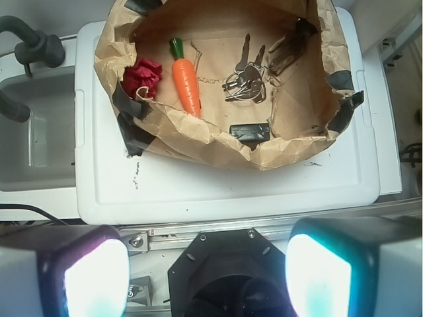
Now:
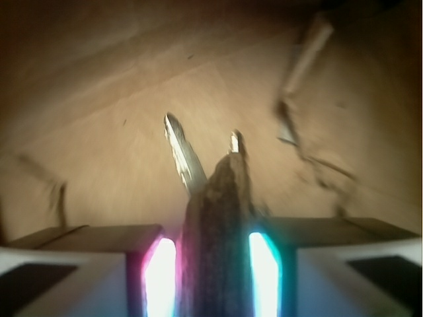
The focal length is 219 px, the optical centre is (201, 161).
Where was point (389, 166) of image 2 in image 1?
[295, 86]
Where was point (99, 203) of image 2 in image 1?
[204, 61]
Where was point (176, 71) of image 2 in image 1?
[239, 34]
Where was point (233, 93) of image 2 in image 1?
[254, 46]
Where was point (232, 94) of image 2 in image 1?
[253, 46]
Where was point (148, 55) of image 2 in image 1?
[233, 26]
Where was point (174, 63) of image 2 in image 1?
[240, 31]
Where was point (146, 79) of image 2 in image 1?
[230, 33]
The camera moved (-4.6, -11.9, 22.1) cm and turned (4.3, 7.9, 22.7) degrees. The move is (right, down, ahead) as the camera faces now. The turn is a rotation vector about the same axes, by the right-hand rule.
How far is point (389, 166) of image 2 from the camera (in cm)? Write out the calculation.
In image 1: (295, 86)
Lens distortion: too large to triangulate
Depth ~ 9.7 cm
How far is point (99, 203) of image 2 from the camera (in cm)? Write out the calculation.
In image 1: (204, 61)
Lens distortion: small
Corrected for the turn = (204, 61) rotated by (-4.3, -7.9, -22.7) degrees = (139, 90)
Disparity in y = 90 - 203 = -113 px
Pixels from centre = 90 - 161 = -71 px
Depth = (focal length * move down - pixels from centre * move ahead) / disparity = (219 * (-11.9) - (-71) * 22.1) / (-113) = (-2606.1 - (-1569.1)) / (-113) = -1037 / (-113) = 9.2 cm
